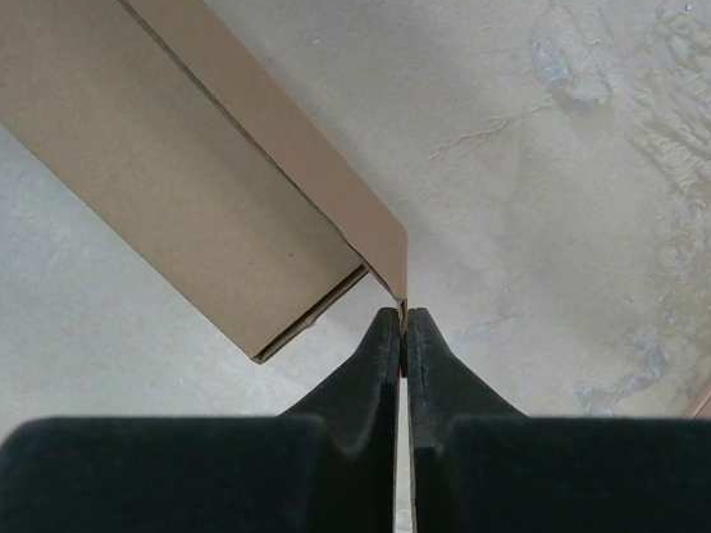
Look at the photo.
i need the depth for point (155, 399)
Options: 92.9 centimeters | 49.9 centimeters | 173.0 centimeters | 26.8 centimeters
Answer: 26.8 centimeters
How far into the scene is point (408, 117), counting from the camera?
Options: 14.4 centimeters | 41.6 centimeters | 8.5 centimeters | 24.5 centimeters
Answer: 24.5 centimeters
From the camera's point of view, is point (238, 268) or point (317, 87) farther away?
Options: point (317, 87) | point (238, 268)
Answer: point (317, 87)
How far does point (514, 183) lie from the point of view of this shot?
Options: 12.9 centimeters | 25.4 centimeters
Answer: 25.4 centimeters
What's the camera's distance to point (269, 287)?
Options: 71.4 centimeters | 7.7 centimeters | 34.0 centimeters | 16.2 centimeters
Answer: 16.2 centimeters
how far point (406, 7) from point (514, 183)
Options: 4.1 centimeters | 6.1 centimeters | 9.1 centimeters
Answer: 9.1 centimeters
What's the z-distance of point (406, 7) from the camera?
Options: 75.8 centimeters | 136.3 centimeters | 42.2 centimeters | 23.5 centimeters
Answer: 23.5 centimeters
